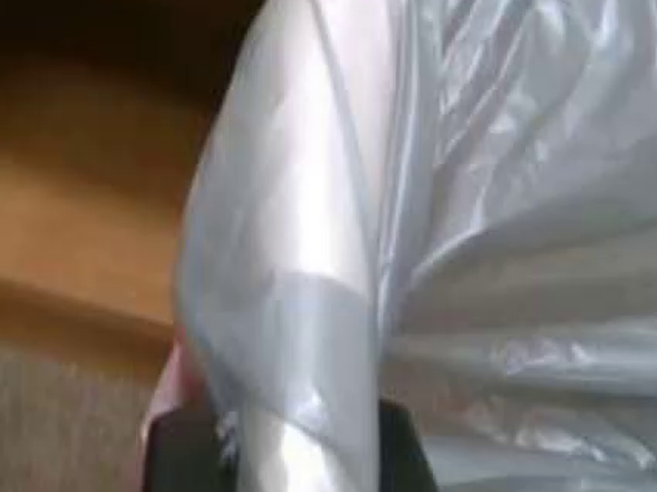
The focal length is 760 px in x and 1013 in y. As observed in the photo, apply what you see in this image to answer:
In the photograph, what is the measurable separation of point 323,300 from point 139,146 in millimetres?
520

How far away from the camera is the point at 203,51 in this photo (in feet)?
2.281

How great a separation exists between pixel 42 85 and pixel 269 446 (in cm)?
55.2

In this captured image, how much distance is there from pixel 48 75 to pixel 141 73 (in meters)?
0.081

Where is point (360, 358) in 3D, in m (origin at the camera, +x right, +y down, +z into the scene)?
(0.004, 0.012, 0.109)

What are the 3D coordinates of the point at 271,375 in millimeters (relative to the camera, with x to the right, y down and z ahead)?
(-8, 14, 107)

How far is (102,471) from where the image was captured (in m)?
0.511

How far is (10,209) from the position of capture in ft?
1.692

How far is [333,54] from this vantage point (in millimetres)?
117

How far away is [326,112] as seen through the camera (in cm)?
11.5

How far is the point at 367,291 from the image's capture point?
0.112 m

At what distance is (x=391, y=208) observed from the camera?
0.404ft

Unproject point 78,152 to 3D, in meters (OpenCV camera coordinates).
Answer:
(-0.194, -0.055, 0.570)

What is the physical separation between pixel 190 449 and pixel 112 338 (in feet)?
1.419

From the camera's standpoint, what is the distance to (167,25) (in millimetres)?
698

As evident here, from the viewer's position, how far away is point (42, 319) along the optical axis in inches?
20.37
